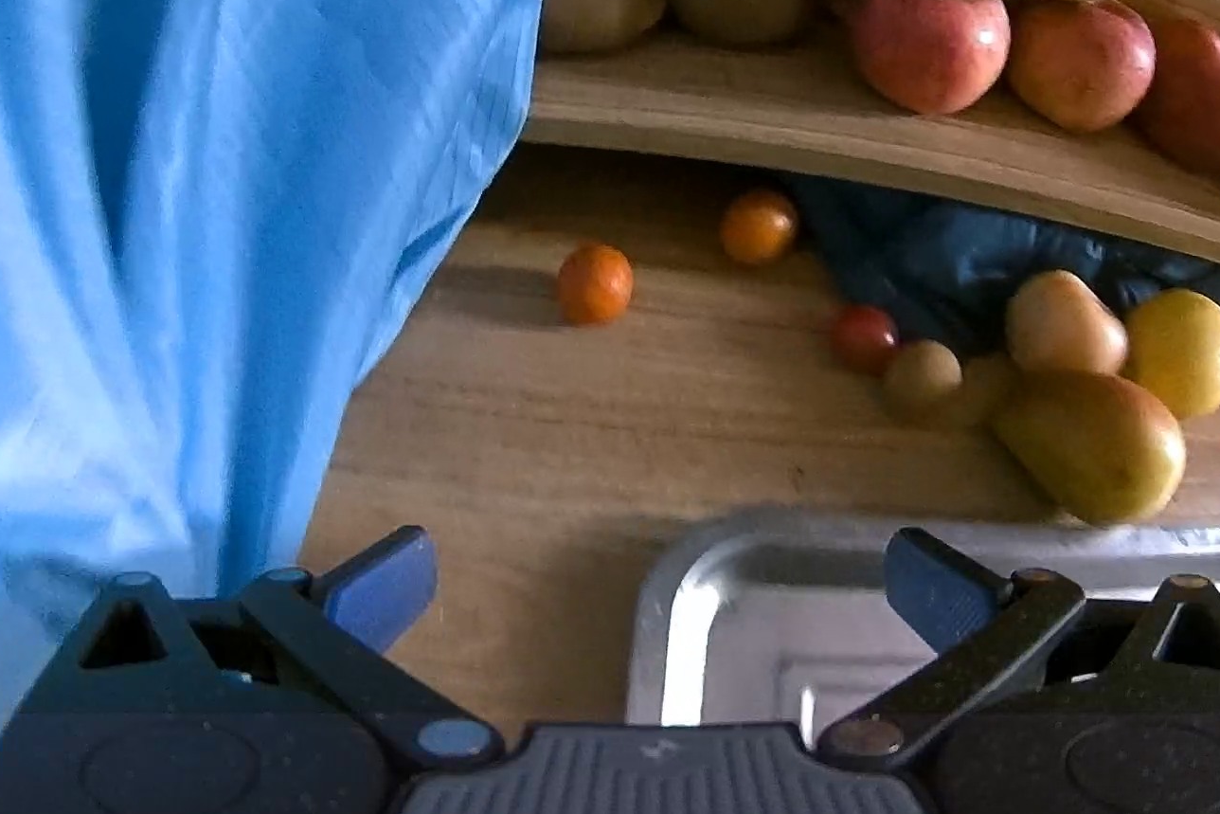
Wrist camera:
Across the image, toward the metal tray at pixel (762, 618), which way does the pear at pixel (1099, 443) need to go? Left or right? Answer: left
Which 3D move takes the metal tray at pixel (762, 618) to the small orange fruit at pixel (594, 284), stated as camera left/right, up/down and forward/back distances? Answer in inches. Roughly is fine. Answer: 3 left, 5 up and 3 forward
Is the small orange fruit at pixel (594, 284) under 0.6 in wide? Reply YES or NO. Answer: NO.
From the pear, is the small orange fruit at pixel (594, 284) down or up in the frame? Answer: up
